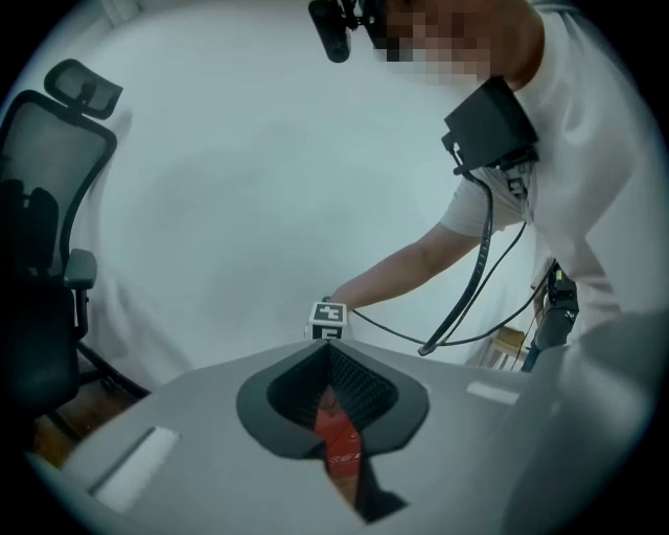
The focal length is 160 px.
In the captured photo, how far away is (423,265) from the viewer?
11.46 inches

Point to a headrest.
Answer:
(86, 90)

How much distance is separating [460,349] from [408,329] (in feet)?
1.561

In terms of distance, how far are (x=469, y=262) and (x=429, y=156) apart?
0.496m

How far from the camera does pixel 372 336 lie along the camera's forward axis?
1.531 ft

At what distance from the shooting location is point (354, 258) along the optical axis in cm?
43.9

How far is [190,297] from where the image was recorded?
32.5 centimetres

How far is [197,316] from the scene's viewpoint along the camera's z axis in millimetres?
330

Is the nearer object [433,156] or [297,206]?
[297,206]

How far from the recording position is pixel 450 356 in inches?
24.18

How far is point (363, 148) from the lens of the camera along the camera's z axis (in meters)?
0.417

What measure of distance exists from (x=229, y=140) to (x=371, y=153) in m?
0.420

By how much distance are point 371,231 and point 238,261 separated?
1.208ft

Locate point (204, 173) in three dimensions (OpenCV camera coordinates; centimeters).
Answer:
(-34.1, -24.4, 30.6)

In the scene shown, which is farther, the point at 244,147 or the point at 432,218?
the point at 432,218

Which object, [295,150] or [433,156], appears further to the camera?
[433,156]

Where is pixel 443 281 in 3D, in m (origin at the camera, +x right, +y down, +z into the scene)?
(0.425, 0.057, 0.544)

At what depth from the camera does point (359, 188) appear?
16.80 inches
